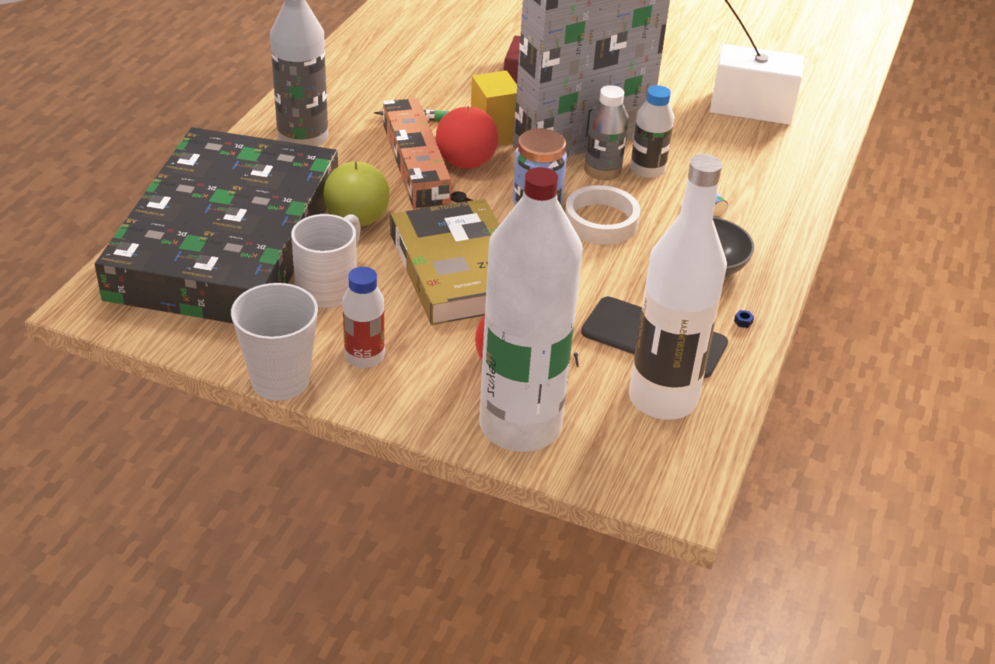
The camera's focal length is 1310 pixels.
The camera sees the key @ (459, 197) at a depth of one hundred sixty-seven centimetres.
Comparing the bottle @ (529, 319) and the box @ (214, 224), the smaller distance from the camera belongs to the bottle.
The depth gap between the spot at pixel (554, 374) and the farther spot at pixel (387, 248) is thirty centimetres.
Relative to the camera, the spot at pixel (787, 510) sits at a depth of two hundred thirty centimetres.
